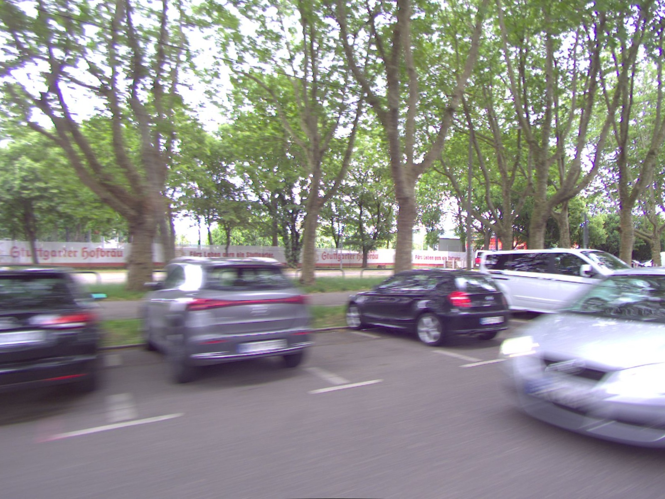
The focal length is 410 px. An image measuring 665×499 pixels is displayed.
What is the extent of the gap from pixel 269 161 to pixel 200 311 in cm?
1872

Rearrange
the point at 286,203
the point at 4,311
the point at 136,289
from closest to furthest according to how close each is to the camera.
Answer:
the point at 4,311 < the point at 136,289 < the point at 286,203

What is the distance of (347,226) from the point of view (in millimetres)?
52529

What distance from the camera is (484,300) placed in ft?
24.5

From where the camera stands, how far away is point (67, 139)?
13728 mm

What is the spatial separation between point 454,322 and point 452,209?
63.2 meters

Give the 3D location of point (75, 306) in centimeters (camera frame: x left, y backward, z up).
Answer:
(270, -435, -58)

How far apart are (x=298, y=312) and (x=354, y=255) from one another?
141ft

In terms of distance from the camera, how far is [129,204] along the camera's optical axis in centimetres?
1562

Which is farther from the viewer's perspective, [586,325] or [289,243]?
[289,243]

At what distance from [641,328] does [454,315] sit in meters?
3.65

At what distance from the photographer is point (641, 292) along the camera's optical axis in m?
5.37

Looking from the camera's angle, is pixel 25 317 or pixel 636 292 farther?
pixel 636 292

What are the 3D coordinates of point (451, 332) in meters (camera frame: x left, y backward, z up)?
(-2.57, -8.72, -1.71)

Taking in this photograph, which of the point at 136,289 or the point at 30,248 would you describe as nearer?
the point at 136,289

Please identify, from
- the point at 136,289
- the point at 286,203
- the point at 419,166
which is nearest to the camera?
the point at 419,166

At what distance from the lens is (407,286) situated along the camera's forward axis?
854 cm

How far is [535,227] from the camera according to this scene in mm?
16617

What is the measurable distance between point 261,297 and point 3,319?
8.43ft

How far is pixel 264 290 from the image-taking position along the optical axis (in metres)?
5.30

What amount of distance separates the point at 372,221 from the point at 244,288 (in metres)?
41.2

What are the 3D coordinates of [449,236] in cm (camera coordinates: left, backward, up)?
(-1966, -6865, 213)

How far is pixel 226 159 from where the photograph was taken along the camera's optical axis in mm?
39431
